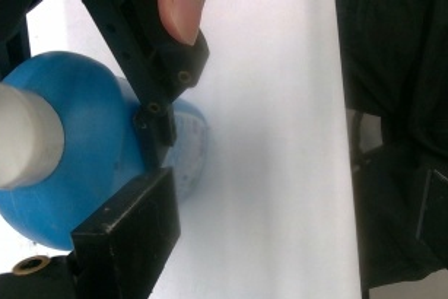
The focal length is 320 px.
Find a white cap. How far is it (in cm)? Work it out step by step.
Position in the image: (10, 127)
Opposite edges: (10, 88), (10, 188)
Size in the image = 188 - 88 = 100 px
True size ~ 2.9 cm
Distance from the camera = focal length * true size / size in the image = 320 * 2.9 / 100 = 9.3 cm
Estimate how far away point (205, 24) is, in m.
0.28
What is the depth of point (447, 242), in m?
0.09
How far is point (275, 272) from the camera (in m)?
0.29
